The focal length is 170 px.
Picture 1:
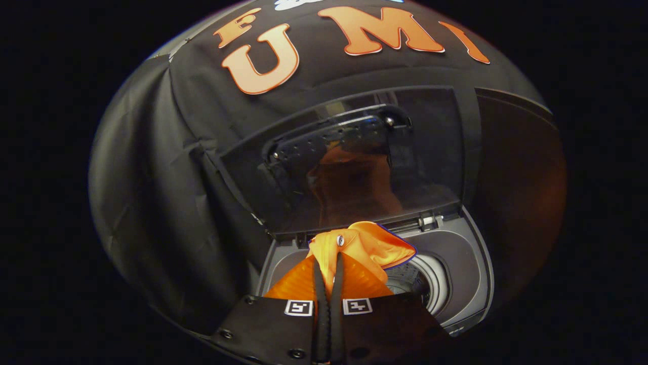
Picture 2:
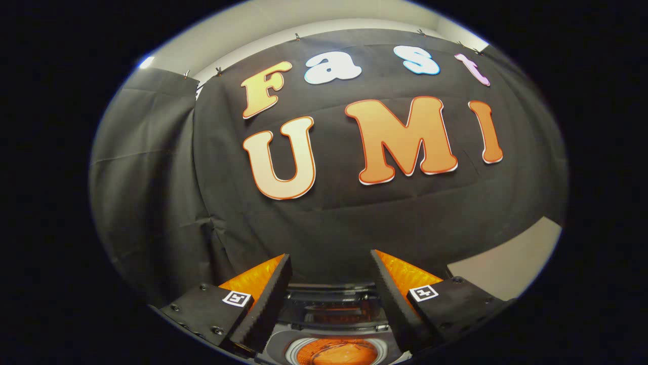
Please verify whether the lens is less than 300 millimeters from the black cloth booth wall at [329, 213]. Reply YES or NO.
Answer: NO
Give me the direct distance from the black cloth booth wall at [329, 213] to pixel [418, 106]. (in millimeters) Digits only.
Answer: 567
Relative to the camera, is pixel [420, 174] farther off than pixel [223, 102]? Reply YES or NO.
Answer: NO
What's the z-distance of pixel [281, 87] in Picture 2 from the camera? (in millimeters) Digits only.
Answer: 582
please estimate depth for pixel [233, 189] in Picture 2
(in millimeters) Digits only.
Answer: 688
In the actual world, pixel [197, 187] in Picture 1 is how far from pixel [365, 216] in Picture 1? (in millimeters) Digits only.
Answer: 674
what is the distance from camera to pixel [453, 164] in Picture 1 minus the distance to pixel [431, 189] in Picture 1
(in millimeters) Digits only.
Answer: -30
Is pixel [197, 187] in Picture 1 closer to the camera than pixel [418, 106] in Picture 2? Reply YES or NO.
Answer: NO
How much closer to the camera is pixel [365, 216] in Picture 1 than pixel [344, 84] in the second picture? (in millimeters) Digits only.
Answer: 258
